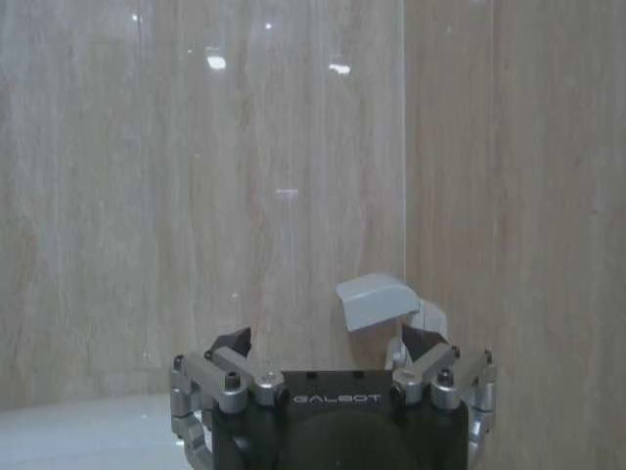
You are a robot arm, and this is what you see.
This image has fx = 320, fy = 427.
<question>Tell me if the spot at (376,301) is nearer to the camera than 300 mm. Write 1 for yes and 0 for no.</question>
<answer>0</answer>
<question>Give me the difference in range between the spot at (338,155) and the spot at (530,299), the first being farther. Answer in mm.</question>
<answer>271 mm</answer>
<question>So how far away from us is the spot at (239,264) in this picture? Answer in mm.</question>
<answer>551 mm</answer>
<question>camera to the spot at (28,34) distance pls
Answer in mm.</question>
<answer>507 mm</answer>
<question>How far is it from the spot at (530,299) over to the spot at (28,34)? Answer in mm.</question>
<answer>751 mm</answer>
<question>distance from camera to the spot at (389,229)? Answer in mm.</question>
<answer>546 mm</answer>
